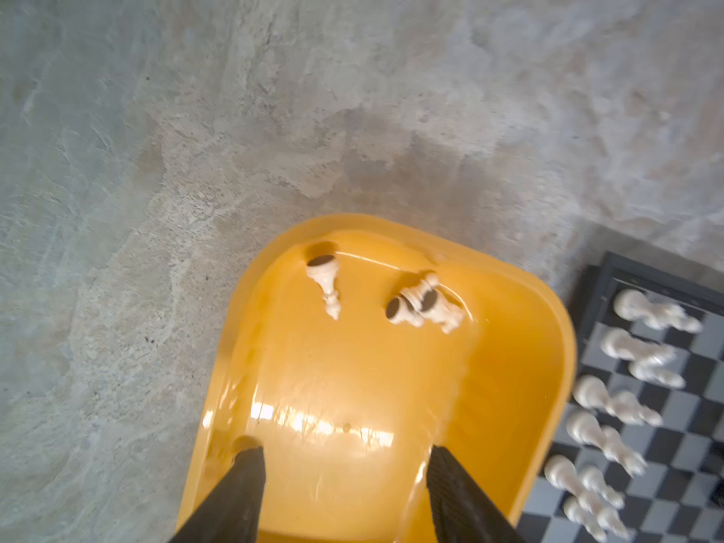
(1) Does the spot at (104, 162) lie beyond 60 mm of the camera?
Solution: Yes
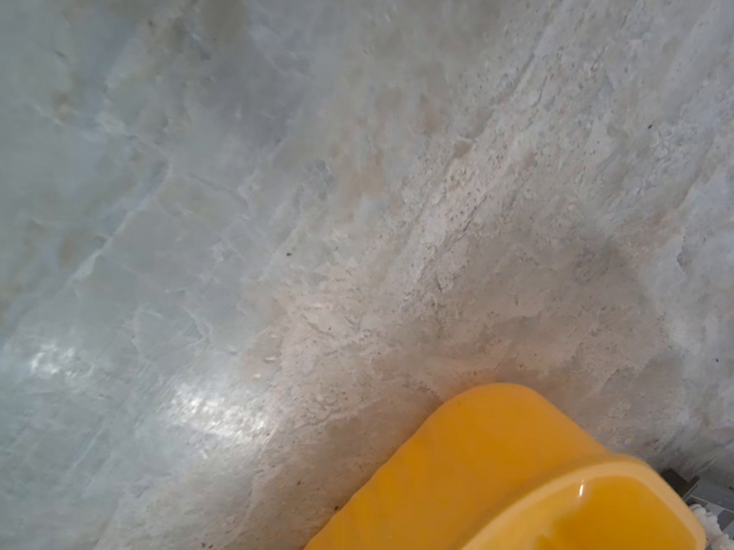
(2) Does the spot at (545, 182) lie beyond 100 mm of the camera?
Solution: Yes
